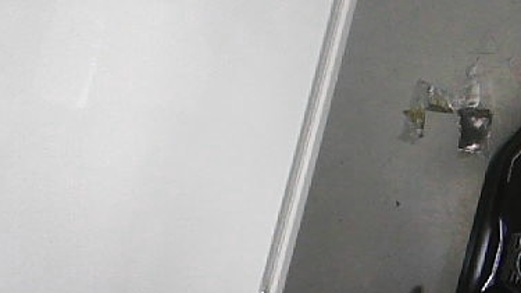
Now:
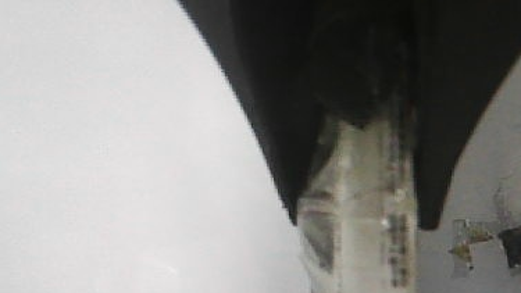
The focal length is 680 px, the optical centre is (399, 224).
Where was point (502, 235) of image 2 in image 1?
[462, 112]
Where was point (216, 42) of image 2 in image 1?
moved
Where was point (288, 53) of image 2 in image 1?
moved
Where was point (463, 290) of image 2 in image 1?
[405, 156]
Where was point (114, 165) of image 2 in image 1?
out of view
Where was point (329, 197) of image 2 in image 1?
moved
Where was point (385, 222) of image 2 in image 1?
moved
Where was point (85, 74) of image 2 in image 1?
out of view
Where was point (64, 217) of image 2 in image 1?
out of view
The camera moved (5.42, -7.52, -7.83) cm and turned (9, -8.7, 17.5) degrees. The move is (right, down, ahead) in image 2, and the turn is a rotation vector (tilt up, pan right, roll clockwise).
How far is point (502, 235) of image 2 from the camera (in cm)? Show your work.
In image 1: (462, 112)
Lens distortion: small
With the camera's turn undone = (462, 112) rotated by (-9, 8.7, -17.5) degrees = (544, 188)
Parallax in y = 188 − 235 = -47 px
Pixels from centre = 188 − 224 = -36 px
Depth = (focal length × move down − pixels from centre × move ahead) / parallax = (680 × (-7.52) − (-36) × (-7.83)) / (-47) = (-5113.6 − 281.88) / (-47) = -5395.48 / (-47) = 114.8 cm
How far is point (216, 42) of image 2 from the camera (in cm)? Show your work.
In image 1: it moved, so can't triangulate
Depth by eye ≈ 10.8 cm
